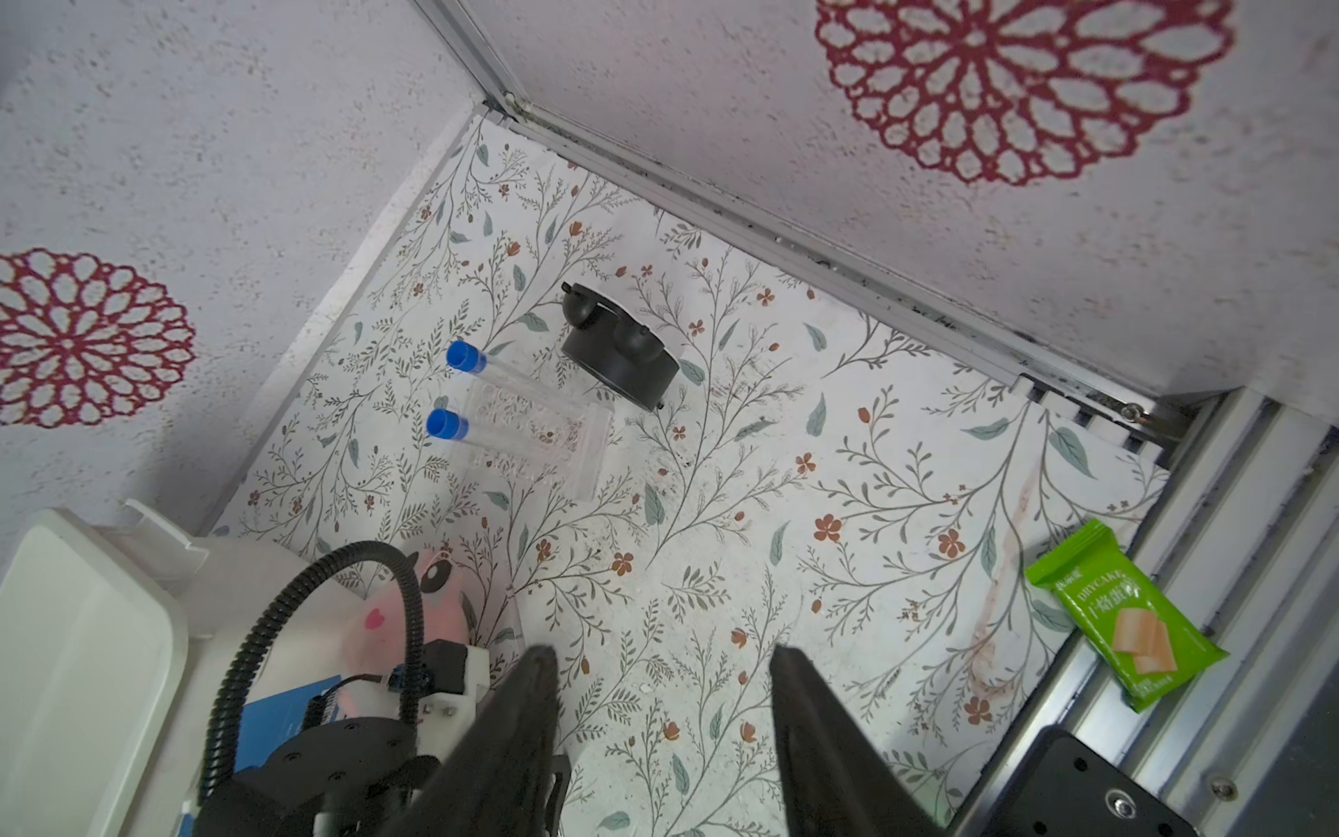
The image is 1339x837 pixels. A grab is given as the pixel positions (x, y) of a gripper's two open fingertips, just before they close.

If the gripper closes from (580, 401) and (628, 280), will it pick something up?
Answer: Yes

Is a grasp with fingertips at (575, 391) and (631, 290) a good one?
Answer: Yes

